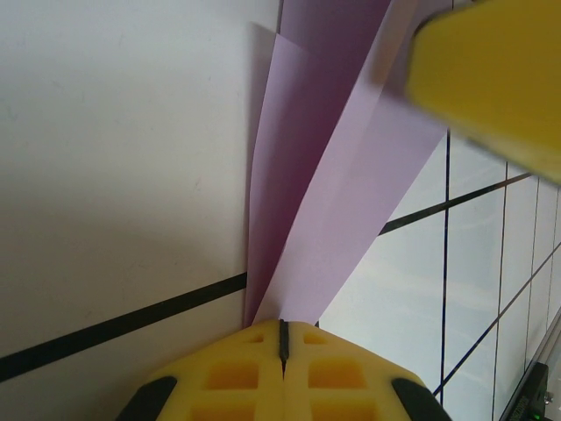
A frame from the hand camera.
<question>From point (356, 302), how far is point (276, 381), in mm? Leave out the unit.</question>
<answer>67</answer>
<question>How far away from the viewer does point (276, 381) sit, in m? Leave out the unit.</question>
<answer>0.063</answer>
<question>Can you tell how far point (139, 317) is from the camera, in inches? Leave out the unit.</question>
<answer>2.8</answer>
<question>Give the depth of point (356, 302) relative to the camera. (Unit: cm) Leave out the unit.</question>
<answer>12.4</answer>
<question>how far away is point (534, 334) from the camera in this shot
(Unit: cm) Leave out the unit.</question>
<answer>35.6</answer>
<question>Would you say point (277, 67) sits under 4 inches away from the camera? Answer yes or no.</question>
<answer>yes</answer>
